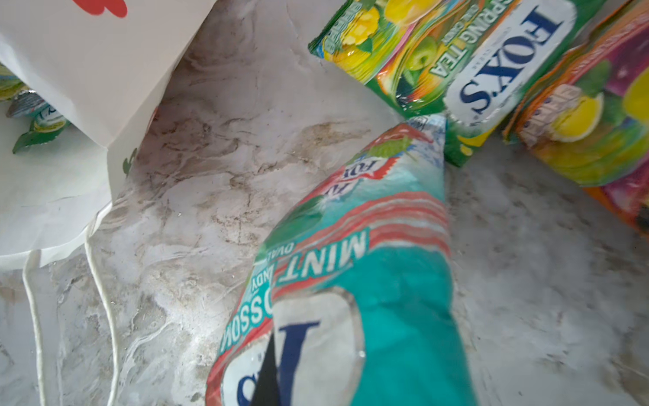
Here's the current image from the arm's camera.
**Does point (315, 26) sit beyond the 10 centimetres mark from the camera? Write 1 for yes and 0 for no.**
1

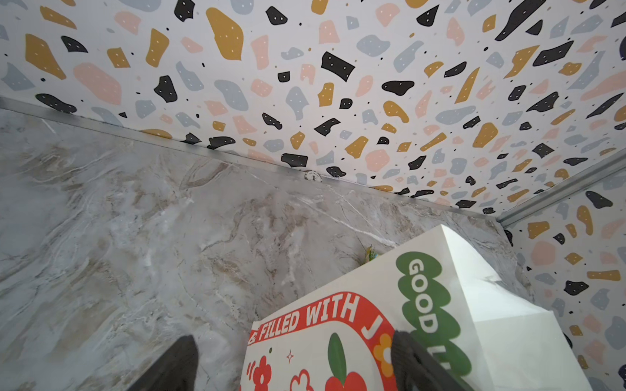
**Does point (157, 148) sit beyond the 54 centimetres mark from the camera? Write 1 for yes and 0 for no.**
0

